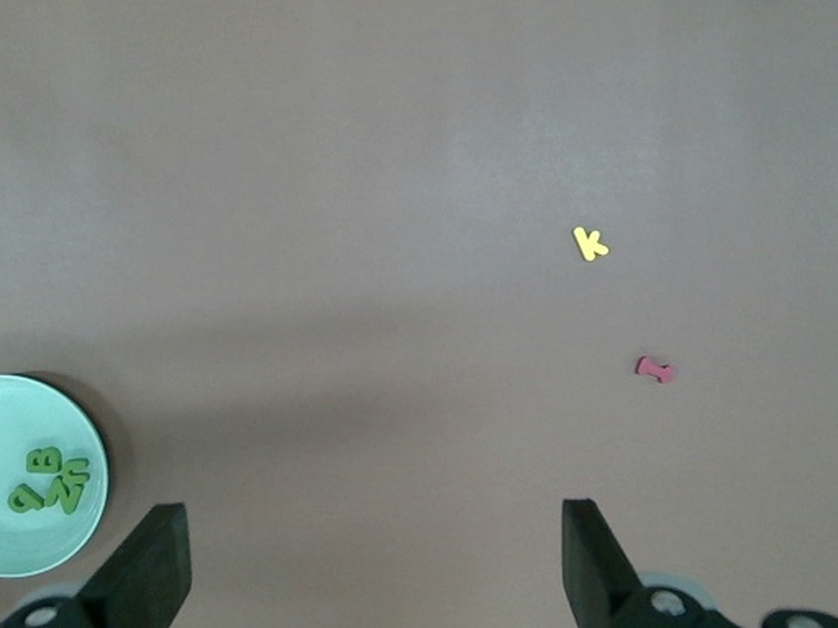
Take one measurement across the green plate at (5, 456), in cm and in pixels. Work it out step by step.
Actual size ≈ 19.9 cm
Edges: (5, 376), (5, 576)
Size in pixels = 576 - 376 = 200 px
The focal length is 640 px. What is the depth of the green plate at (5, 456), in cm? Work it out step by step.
Depth = focal length · actual size / size in pixels = 640 · 19.9 / 200 = 63.7 cm
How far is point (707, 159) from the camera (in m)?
0.592
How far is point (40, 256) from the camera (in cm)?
61.9
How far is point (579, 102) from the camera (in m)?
0.593
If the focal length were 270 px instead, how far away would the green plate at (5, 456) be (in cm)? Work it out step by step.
Depth = focal length · actual size / size in pixels = 270 · 19.9 / 200 = 26.9 cm
